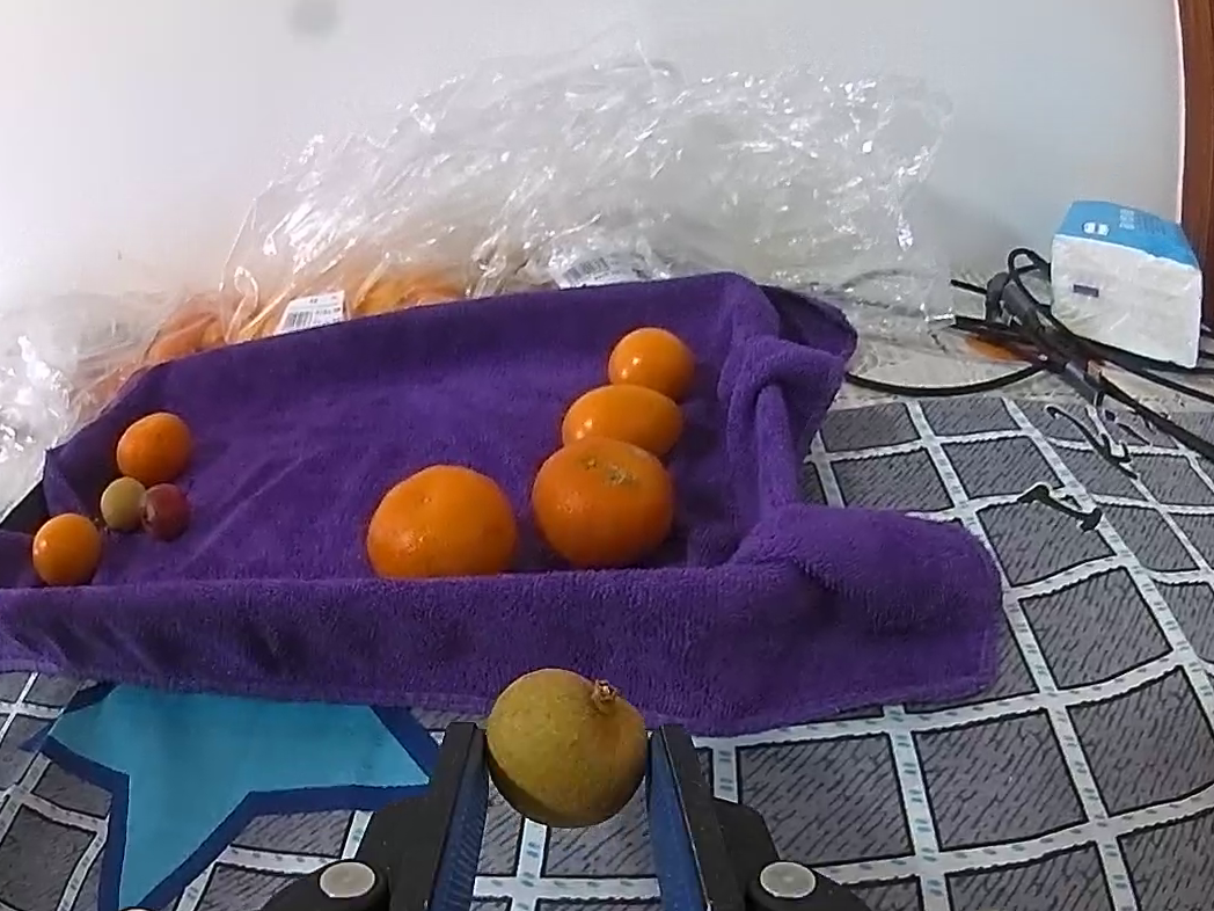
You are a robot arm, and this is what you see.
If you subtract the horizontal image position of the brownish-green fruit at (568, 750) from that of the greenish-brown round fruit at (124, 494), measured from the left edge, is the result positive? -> no
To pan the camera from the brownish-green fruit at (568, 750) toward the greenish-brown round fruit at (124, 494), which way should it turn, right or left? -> left
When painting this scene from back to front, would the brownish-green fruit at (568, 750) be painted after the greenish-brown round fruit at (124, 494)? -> yes
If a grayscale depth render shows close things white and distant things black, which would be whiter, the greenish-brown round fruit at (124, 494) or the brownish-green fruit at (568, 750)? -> the brownish-green fruit
